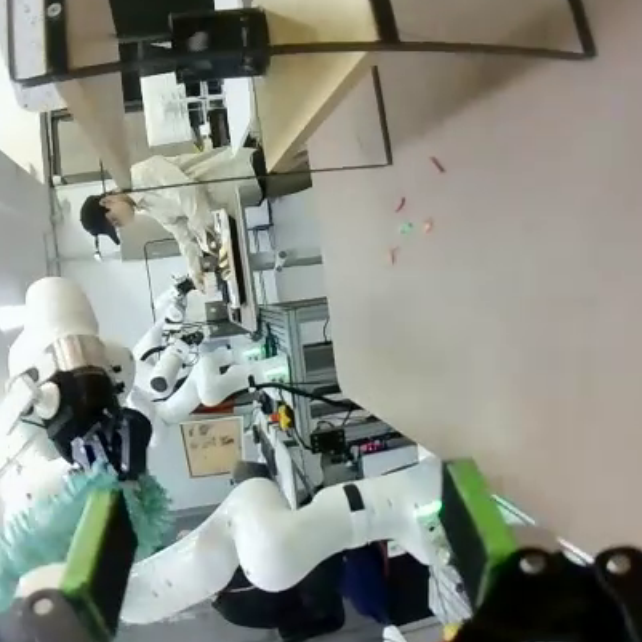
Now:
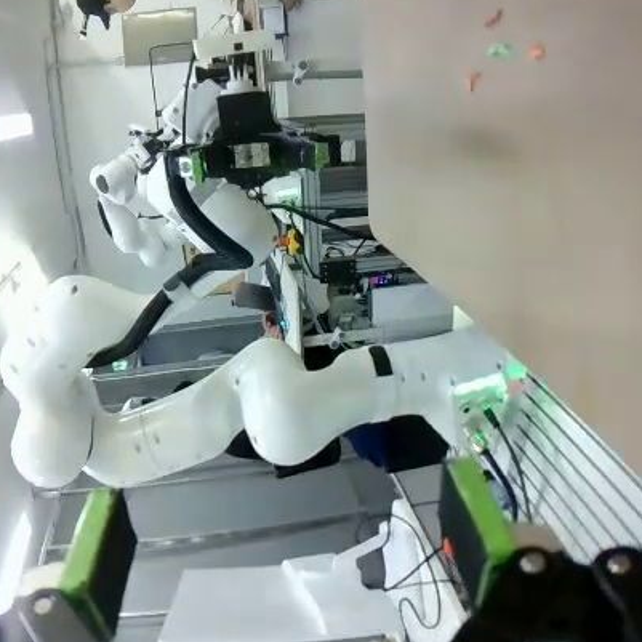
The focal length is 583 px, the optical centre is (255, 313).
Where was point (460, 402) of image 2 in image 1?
[425, 522]
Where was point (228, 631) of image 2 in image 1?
out of view
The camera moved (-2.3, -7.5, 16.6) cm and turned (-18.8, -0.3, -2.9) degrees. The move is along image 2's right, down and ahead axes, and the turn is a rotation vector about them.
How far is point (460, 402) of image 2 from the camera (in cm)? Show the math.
Match in image 1: (425, 522)
Lens distortion: too large to triangulate
Estimated depth: about 73.1 cm
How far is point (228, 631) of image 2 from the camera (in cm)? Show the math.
Match in image 1: out of view, so can't triangulate
Estimated depth: about 82.5 cm
